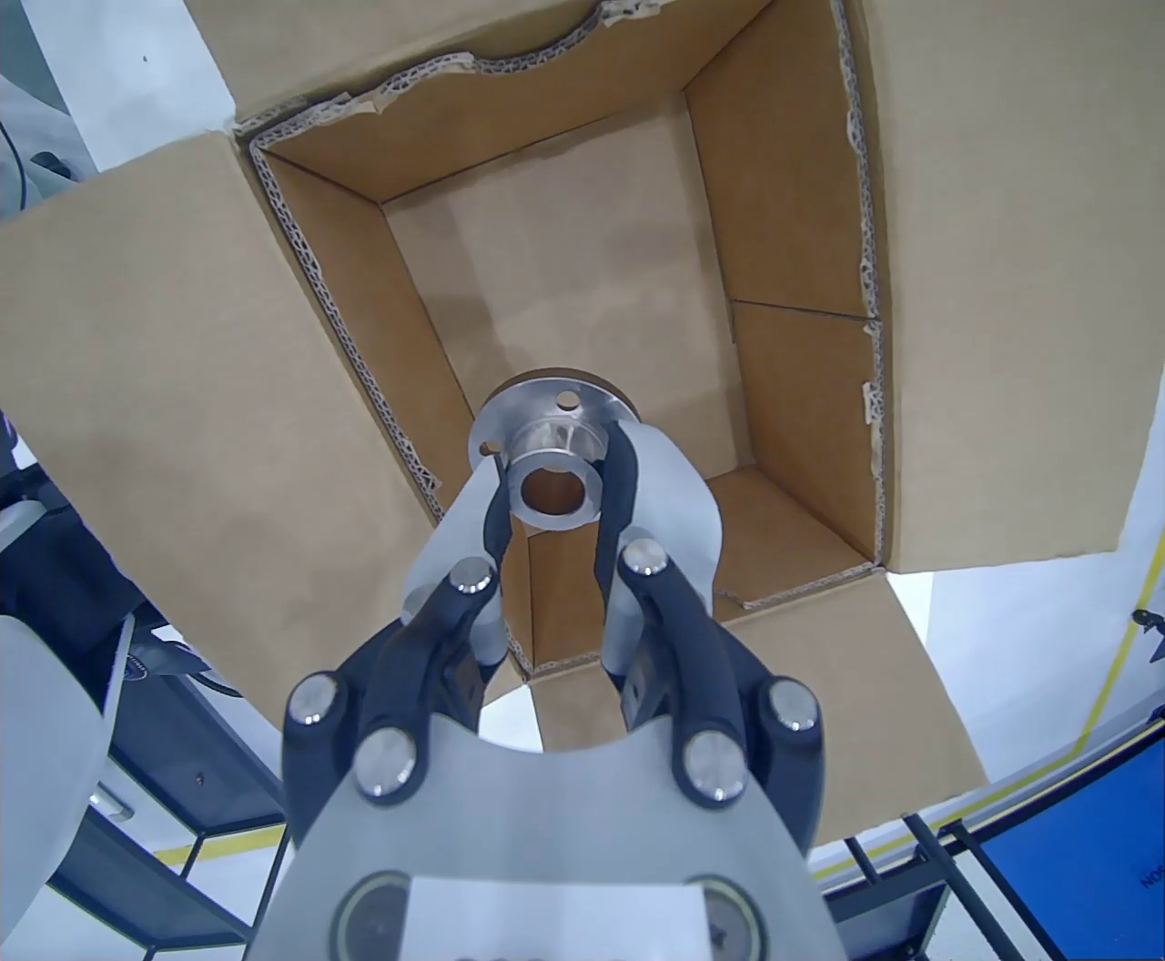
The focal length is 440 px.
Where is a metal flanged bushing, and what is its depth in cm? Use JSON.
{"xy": [548, 421], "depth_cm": 12.5}
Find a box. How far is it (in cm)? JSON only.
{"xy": [856, 248], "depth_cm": 18.3}
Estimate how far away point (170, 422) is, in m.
0.167
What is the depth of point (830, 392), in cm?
24.5
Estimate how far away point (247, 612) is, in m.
0.197
